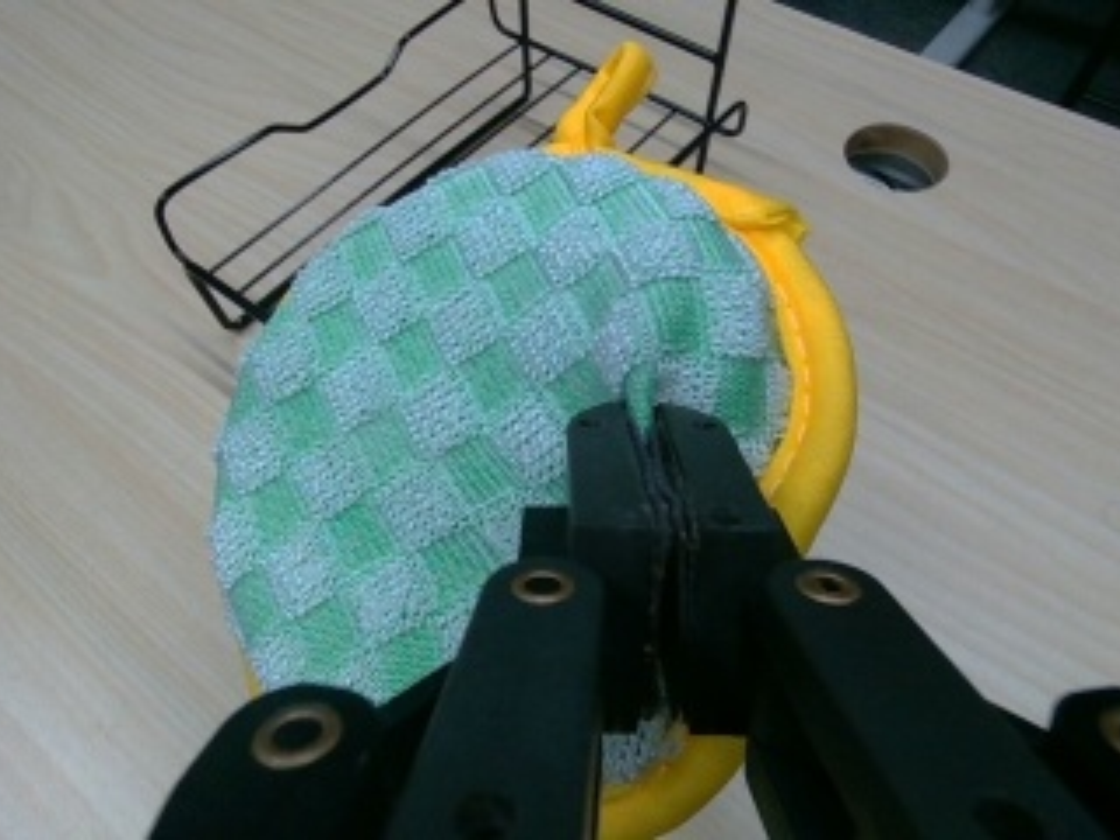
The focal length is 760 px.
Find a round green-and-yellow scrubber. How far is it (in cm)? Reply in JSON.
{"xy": [582, 278], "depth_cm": 12.4}
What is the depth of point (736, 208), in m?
0.160
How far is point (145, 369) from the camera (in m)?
0.312
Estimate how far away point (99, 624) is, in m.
0.257
